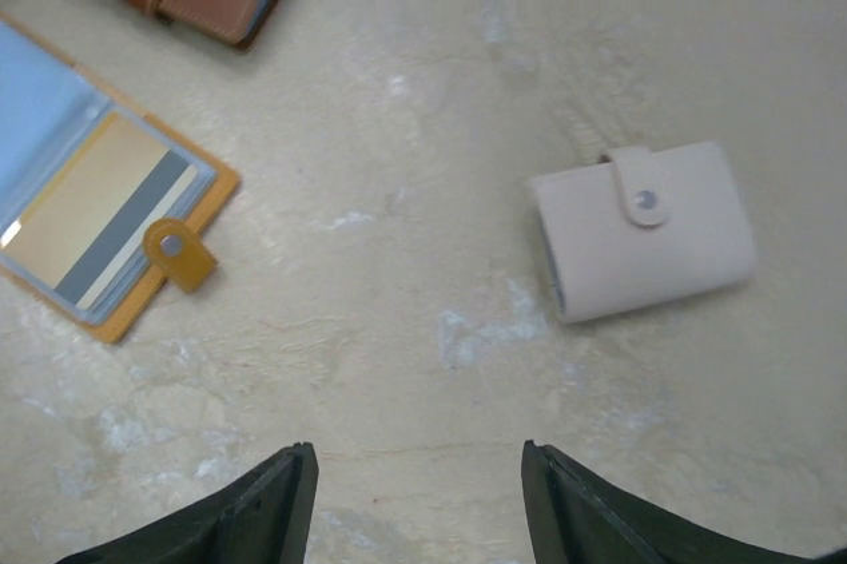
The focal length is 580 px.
> How far does the brown wallet at column 234, row 30 sit to either side of the jaws?
left by 89 mm
> How much more forward travel do the fingers need to be level with the brown wallet at column 234, row 30?
222 mm
